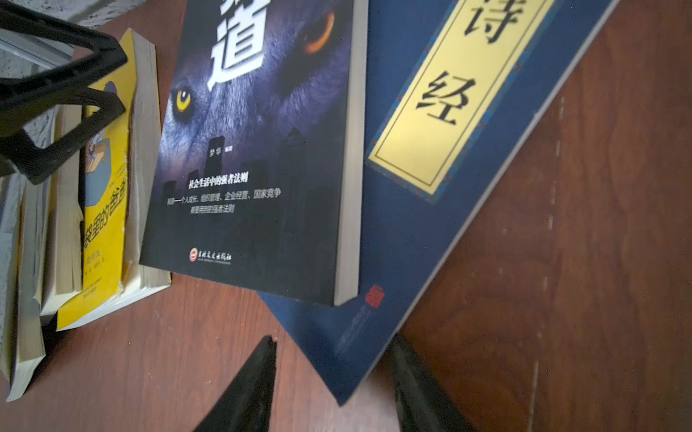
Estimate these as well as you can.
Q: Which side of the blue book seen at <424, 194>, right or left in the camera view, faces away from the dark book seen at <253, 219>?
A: right
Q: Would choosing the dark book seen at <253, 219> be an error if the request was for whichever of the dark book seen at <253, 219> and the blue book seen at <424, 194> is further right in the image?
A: yes
